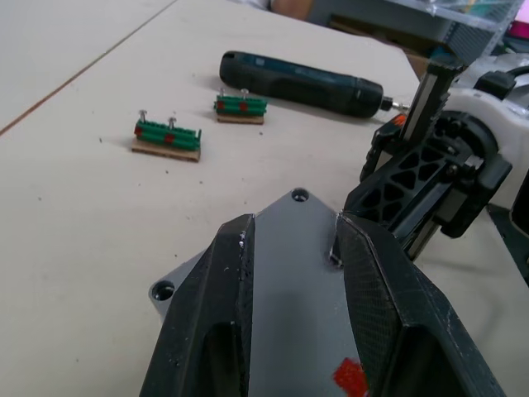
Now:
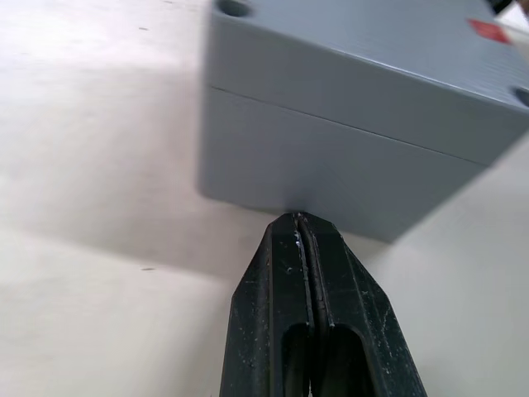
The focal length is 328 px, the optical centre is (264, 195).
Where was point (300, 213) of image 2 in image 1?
on the gripper
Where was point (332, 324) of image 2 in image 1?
on the gripper
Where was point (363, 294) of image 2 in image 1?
on the gripper
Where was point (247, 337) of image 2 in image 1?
on the gripper
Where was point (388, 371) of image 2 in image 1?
on the gripper
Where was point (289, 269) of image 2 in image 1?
on the gripper
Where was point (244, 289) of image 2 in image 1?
on the gripper
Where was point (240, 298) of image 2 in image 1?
on the gripper
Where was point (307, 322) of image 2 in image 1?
on the gripper
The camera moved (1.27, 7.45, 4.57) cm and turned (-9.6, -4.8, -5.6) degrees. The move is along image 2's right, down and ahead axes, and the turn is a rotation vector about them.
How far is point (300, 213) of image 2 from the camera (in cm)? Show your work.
In image 1: it moves with the camera, so can't triangulate
Depth ~ 8.5 cm
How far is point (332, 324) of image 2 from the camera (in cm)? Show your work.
In image 1: it moves with the camera, so can't triangulate
Depth ~ 5.5 cm
